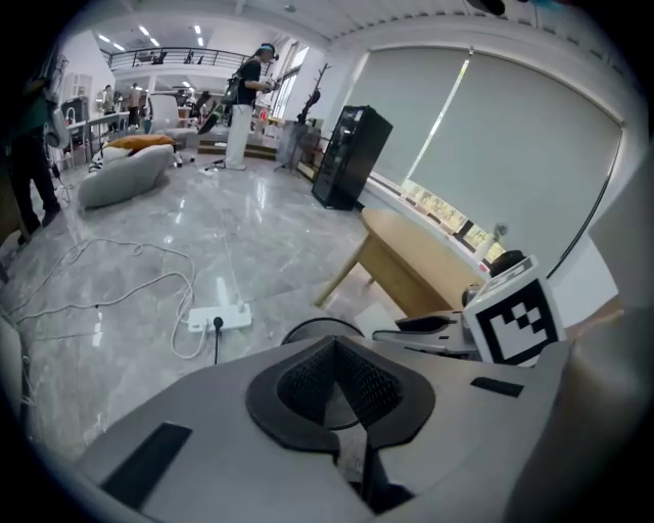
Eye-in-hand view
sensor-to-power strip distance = 0.47 m
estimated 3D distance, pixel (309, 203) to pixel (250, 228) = 0.77 m
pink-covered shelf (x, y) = can't see any pink-covered shelf
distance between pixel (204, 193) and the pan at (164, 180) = no pan in this image
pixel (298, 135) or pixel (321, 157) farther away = pixel (321, 157)
